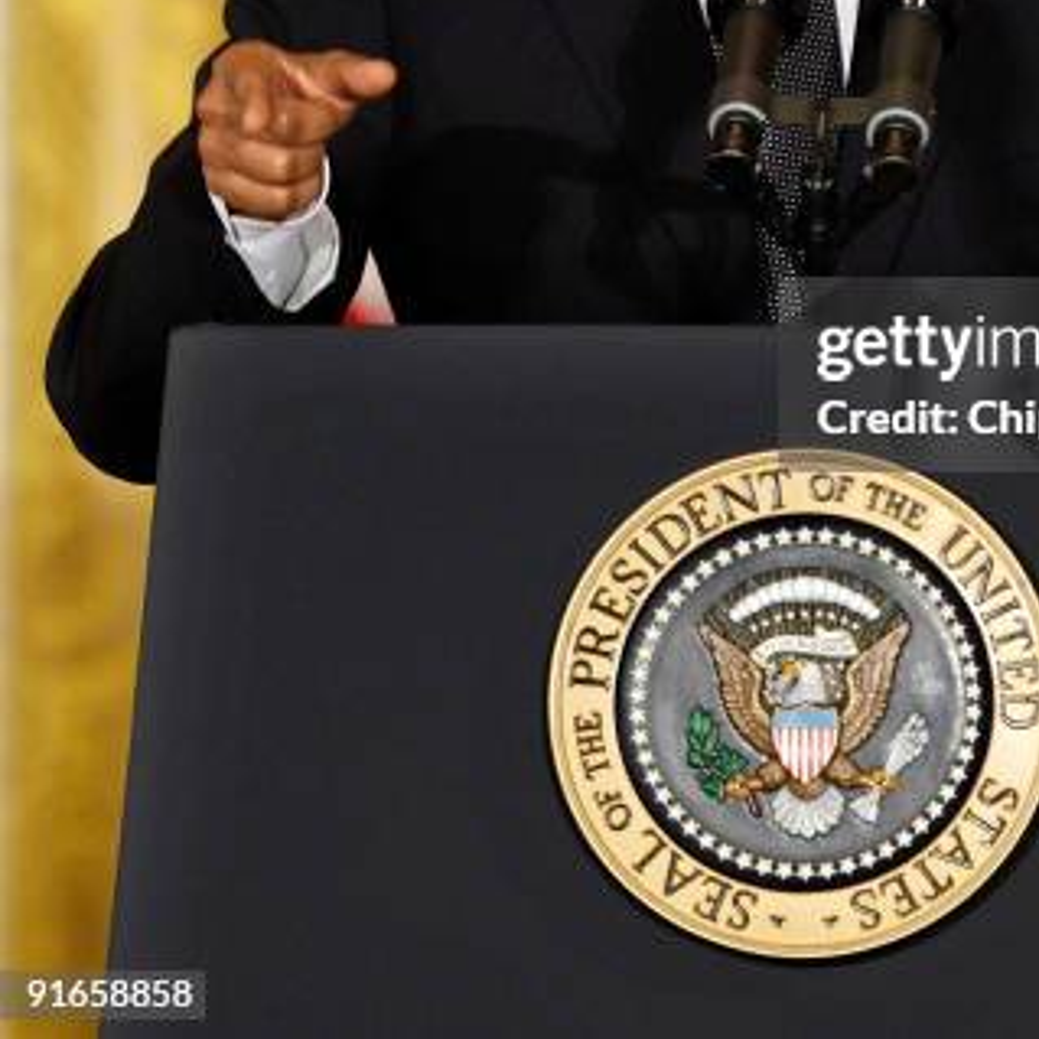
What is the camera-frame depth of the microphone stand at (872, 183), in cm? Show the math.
Opposite edges: (821, 101), (821, 273)
Physical size parallel to the image plane ≈ 7.7 cm
Size in the image = 273 − 101 = 172 px
Focal length ≈ 15300 px
Distance = focal length × physical size ÷ size in the image = 15300 × 7.7 ÷ 172 = 684.9 cm
